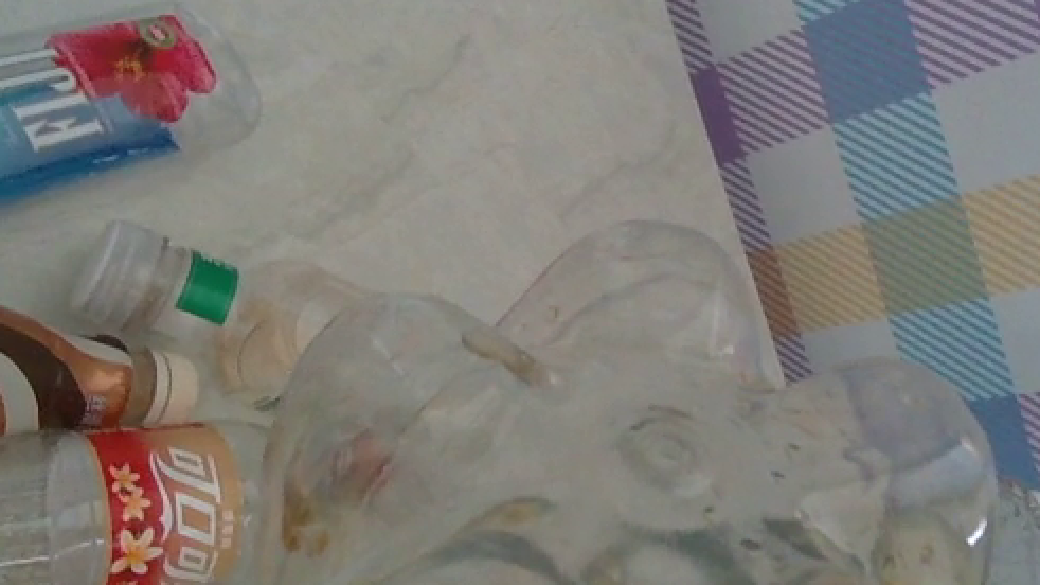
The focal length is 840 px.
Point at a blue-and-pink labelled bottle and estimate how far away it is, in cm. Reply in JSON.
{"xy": [81, 115], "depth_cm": 28.8}
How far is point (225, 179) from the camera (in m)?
0.38
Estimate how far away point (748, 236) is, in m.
0.80
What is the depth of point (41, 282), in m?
0.32
